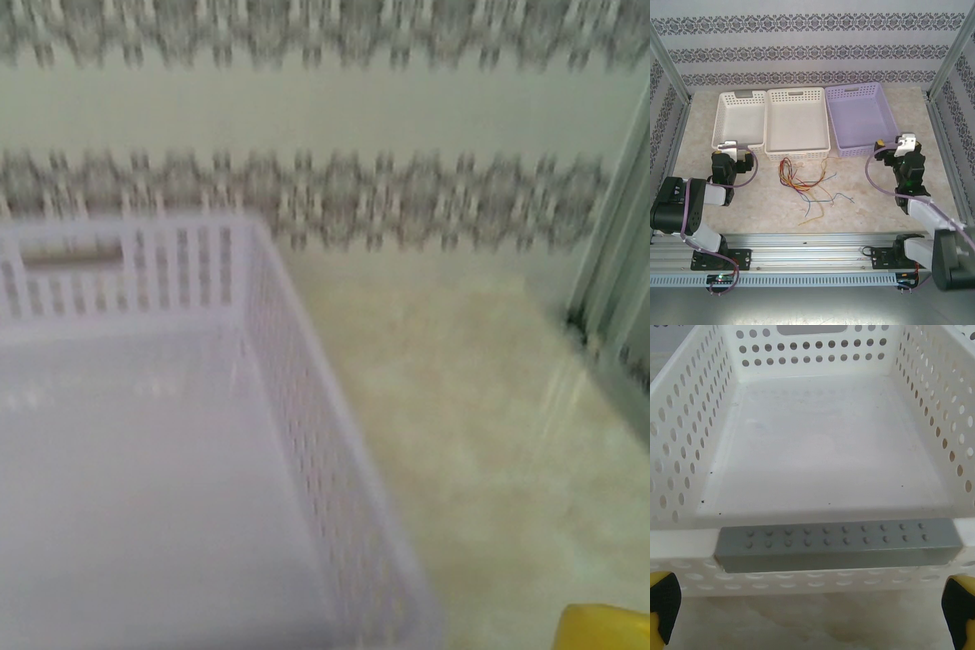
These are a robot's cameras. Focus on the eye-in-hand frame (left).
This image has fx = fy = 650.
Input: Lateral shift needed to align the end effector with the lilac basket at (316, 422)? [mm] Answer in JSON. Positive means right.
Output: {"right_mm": 40}
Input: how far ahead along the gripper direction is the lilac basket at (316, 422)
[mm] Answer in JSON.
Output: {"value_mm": 196}
